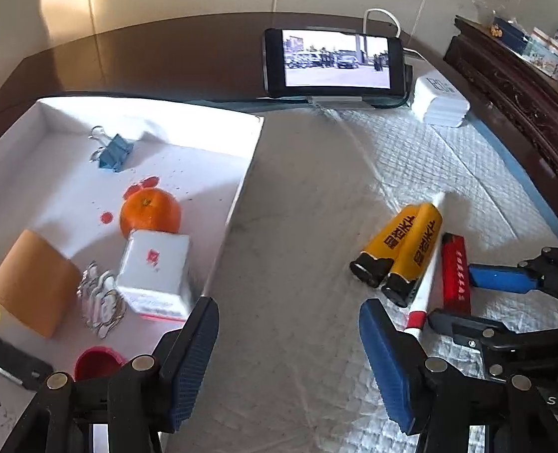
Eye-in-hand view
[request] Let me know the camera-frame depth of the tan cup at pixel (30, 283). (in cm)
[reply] It's roughly 12.2 cm from the lens.
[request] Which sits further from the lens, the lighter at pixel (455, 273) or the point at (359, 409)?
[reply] The lighter at pixel (455, 273) is more distant.
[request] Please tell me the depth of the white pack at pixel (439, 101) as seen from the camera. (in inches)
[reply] It's about 11.6 in away.
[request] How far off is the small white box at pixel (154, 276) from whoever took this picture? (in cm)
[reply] Its depth is about 12.9 cm.
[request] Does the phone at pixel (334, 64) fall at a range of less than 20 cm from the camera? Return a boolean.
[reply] false
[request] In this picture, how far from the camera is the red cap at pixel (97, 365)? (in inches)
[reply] Estimated at 4.4 in.
